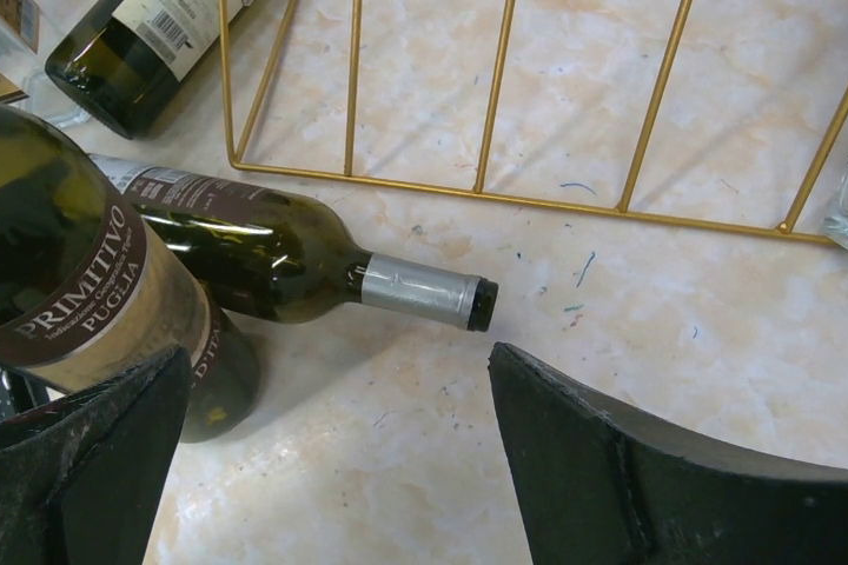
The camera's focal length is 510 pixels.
Say whether the dark green wine bottle at 119,64 is less than 0.6 m from the pincer tips. -> Yep
Say whether the bottle label at 57,330 is less than 0.16 m from the pincer tips. -> Yep
